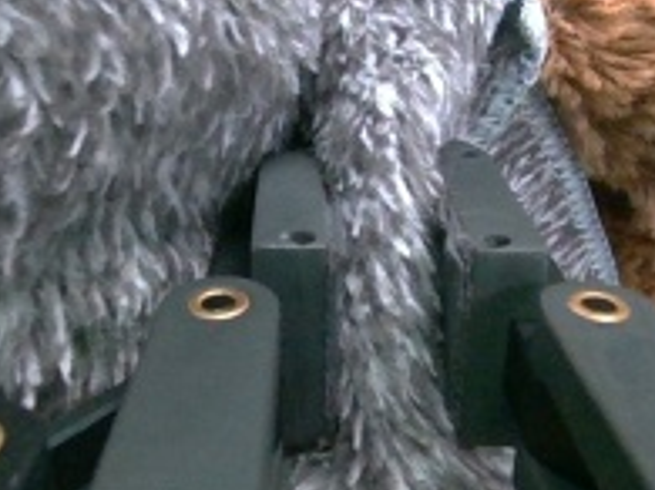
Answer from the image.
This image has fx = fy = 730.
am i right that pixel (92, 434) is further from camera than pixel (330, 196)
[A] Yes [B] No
[B]
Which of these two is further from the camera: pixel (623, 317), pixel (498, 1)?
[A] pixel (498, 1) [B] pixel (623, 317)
[A]
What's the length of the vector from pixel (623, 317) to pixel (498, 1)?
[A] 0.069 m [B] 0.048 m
[A]
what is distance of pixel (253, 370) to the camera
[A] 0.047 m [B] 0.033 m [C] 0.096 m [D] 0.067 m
[D]
